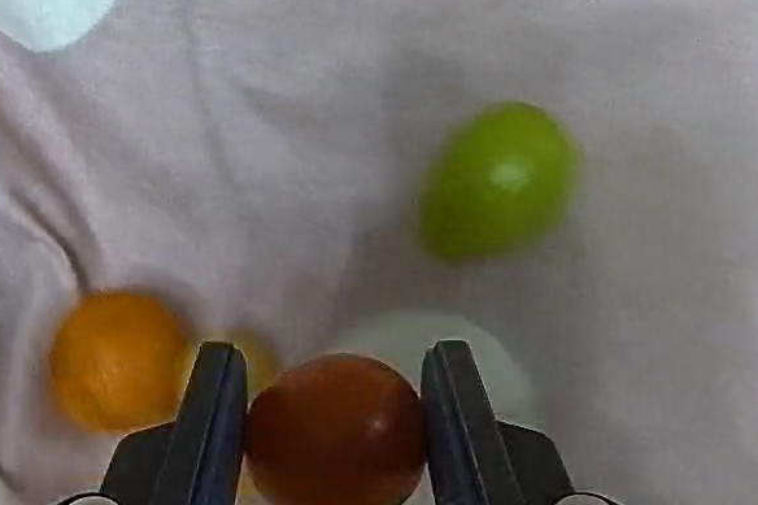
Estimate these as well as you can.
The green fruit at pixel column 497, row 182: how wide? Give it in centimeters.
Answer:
4.6 centimetres
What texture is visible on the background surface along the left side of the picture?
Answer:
Wrinkles and folds
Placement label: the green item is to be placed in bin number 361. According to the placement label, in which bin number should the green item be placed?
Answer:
Bin number 361
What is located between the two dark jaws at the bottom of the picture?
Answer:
A reddish-brown, rounded object
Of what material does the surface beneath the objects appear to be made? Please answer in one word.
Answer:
Fabric
